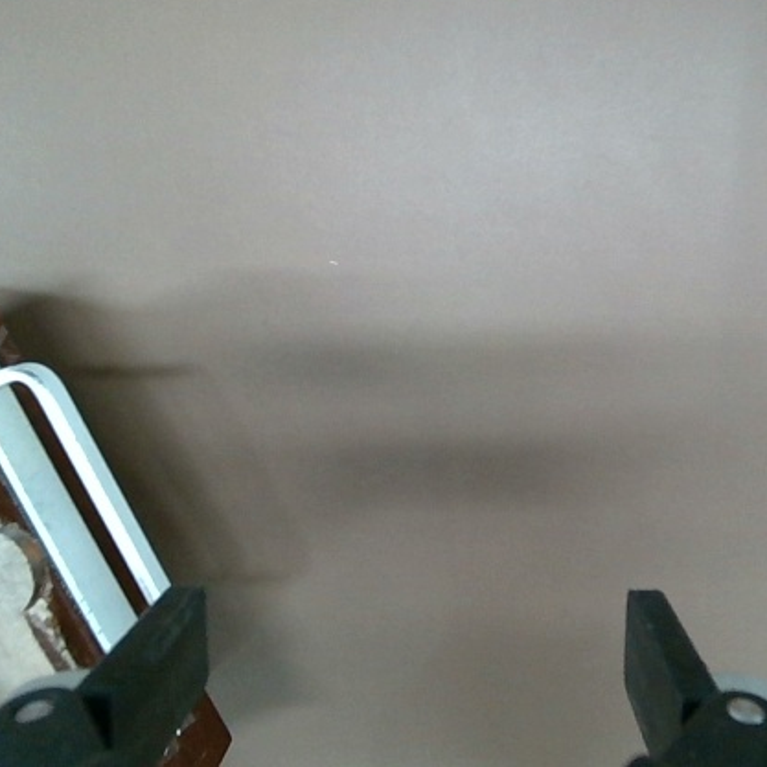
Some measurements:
* **camera range to the handle at 54,492 (cm):** 37
* **lateral correction for the handle at 54,492:** left
